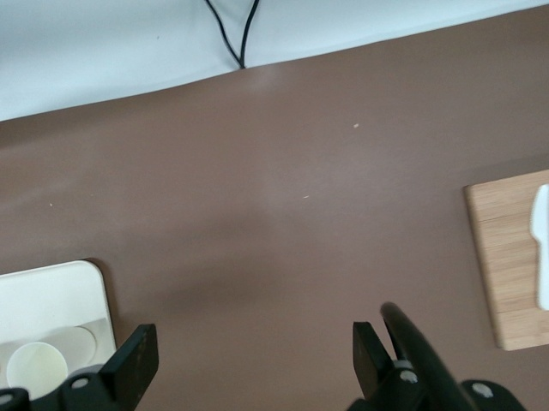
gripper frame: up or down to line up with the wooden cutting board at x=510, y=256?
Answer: Down
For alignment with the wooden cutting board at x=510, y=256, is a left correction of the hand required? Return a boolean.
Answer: False
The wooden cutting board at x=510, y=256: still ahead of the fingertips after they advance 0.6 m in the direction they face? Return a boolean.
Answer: False
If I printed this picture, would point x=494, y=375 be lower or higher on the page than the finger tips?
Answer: Lower
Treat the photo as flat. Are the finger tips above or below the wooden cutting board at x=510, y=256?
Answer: Below
